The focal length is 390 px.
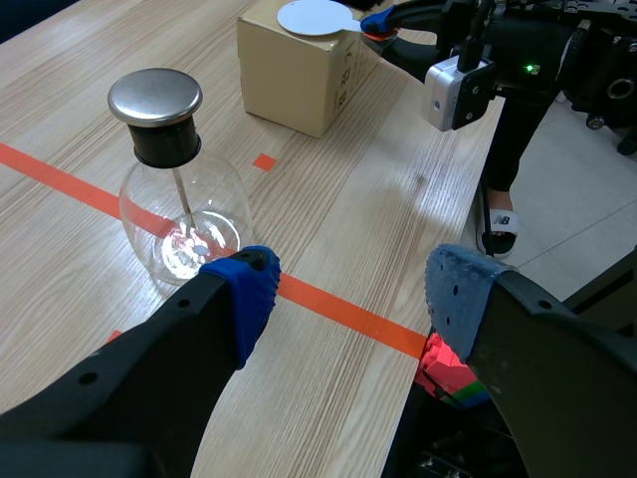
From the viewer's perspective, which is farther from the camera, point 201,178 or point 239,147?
point 239,147

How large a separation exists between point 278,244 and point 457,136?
0.25 metres

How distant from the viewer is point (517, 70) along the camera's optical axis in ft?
0.93

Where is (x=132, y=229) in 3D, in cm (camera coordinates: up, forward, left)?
(1.2, 26.9, 13.0)

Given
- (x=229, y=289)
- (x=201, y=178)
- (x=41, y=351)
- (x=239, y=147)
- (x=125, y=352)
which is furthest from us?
(x=239, y=147)

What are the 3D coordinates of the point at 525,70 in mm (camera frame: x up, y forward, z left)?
(128, 282, -148)

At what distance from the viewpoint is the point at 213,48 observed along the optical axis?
1.649ft

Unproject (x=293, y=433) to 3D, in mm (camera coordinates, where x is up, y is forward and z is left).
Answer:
(-127, 265, 19)

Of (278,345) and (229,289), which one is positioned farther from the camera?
(278,345)

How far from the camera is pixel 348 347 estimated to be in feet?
0.98

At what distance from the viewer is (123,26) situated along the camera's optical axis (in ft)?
1.70

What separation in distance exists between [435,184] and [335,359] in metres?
0.21

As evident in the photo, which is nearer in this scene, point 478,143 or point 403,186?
point 403,186

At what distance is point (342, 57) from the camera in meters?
0.37

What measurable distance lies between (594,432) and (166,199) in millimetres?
246

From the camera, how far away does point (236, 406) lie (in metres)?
0.27

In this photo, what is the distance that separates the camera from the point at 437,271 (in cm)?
13.3

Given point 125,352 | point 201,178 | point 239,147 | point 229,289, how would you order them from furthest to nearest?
point 239,147
point 201,178
point 229,289
point 125,352

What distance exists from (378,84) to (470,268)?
42.6 centimetres

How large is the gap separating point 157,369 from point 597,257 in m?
1.56

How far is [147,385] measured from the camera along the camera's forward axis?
75 mm

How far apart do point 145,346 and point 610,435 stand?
0.287ft

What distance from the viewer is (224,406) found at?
0.27m
